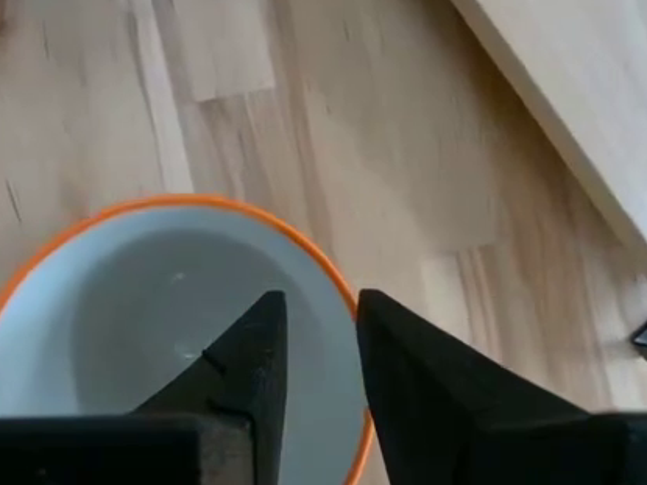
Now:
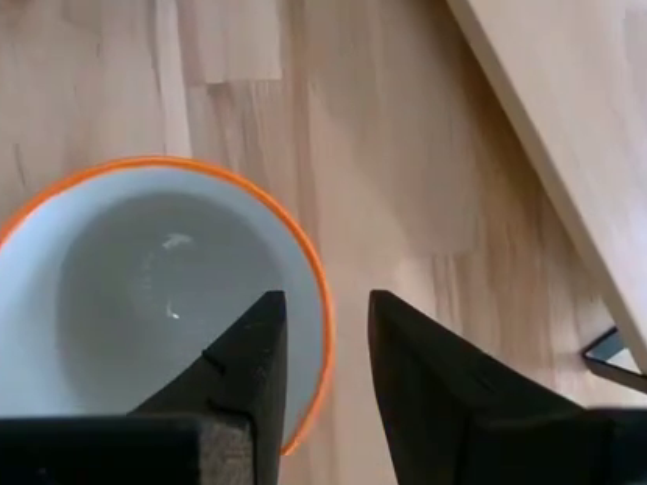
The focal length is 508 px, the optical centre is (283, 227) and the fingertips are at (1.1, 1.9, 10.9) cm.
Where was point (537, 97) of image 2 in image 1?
[548, 71]
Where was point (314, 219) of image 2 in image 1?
[326, 226]
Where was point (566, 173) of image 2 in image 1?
[591, 149]
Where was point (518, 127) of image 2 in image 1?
[532, 106]
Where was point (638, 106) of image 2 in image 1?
out of view
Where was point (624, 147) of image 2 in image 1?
out of view
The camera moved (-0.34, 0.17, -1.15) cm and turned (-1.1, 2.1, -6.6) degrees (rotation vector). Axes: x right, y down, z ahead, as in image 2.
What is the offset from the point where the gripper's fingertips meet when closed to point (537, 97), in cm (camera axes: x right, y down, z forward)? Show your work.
In image 1: (548, 71)
Lens distortion: small
Corrected for the turn = (548, 71) rotated by (1.1, -2.1, 6.6) degrees = (543, 93)
Disparity in x = 543 - 537 = 6 px, too small to triangulate
Depth: about 19.9 cm
Right of the camera = (x - centre x) * depth / focal length = (537 - 283) * 19.9 / 508 = 9.9 cm
Down from the camera = (y - centre y) * depth / focal length = (97 - 227) * 19.9 / 508 = -5.1 cm
Offset = (right, down, depth) - fingertips = (9.9, -5.1, 19.9) - (1.1, 1.9, 10.9) = (8.8, -7.0, 9.0) cm
Between the fingers? no
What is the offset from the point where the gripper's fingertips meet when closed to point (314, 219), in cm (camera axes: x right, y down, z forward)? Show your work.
In image 1: (326, 226)
Lens distortion: small
Corrected for the turn = (326, 226) rotated by (1.1, -2.1, 6.6) degrees = (308, 220)
Disparity in x = 308 - 314 = -6 px, too small to triangulate
Depth: about 23.0 cm
Right of the camera = (x - centre x) * depth / focal length = (314 - 283) * 23.0 / 508 = 1.4 cm
Down from the camera = (y - centre y) * depth / focal length = (219 - 227) * 23.0 / 508 = -0.4 cm
Offset = (right, down, depth) - fingertips = (1.4, -0.4, 23.0) - (1.1, 1.9, 10.9) = (0.3, -2.3, 12.1) cm
Between the fingers? no
